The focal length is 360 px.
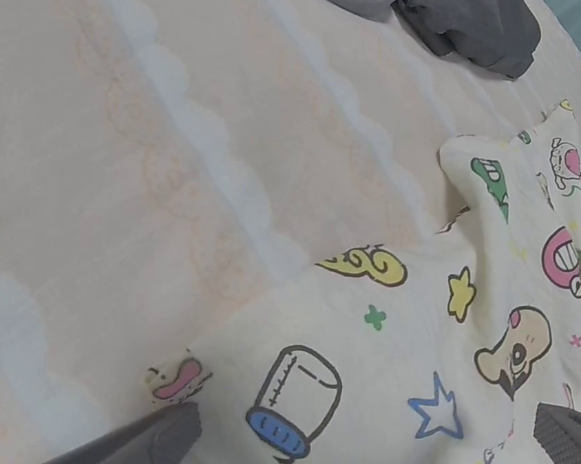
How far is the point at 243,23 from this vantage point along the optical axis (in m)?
0.153

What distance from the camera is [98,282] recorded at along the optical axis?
9.1 centimetres

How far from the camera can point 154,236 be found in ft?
0.334

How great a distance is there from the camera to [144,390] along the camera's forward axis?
8.6cm

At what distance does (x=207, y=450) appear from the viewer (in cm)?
8.6

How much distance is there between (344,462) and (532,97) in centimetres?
39.9

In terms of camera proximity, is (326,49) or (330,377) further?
(326,49)

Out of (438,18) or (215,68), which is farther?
(438,18)

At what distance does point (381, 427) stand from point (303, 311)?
46 millimetres

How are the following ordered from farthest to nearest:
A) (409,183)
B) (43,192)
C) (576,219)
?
(576,219) → (409,183) → (43,192)

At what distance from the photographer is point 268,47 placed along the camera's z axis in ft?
0.505

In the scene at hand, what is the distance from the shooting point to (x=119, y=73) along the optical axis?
0.115 metres

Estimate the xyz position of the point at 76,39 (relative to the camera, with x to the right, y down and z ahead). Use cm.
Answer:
(-7.8, -6.6, 11.1)

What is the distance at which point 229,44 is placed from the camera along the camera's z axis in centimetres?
14.4

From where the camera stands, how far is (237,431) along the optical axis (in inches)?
3.57

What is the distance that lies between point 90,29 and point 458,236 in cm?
16.9

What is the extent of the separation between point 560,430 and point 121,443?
0.101 m

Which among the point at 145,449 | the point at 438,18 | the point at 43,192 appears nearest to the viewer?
the point at 145,449

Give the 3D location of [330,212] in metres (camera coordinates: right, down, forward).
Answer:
(0.015, -0.007, 0.133)

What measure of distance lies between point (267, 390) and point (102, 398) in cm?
4.4

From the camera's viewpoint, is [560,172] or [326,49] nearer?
[326,49]

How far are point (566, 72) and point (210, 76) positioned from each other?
2.357 ft

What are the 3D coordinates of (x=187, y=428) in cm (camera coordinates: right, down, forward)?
(-2.7, 4.8, 8.2)
